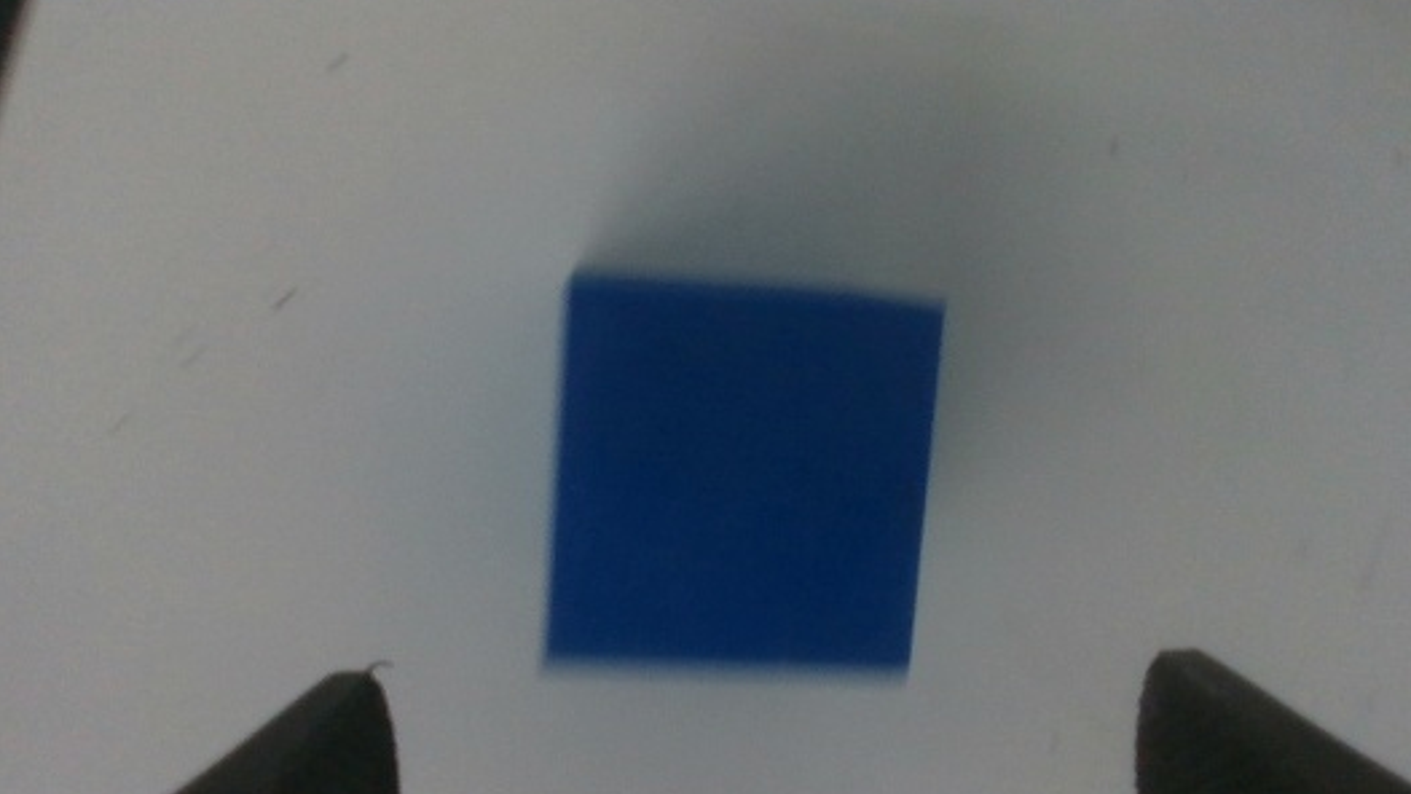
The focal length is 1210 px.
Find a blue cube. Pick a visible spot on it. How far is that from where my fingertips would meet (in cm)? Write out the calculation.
Where the fingertips would meet: pixel (775, 740), depth ≈ 11.9 cm
Blue cube: pixel (744, 476), depth ≈ 15.9 cm
Forward = object depth − fingertip depth = 15.9 − 11.9 = 4.0 cm
Right of the fingertips ≈ -0.3 cm
Down from the fingertips ≈ -2.5 cm
Distance = √(forward² + right² + down²) = √(4.0² + (-0.3)² + (-2.5)²) = 4.7 cm
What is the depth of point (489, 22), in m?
0.194
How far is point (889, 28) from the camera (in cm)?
20.3
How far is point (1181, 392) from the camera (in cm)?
21.9
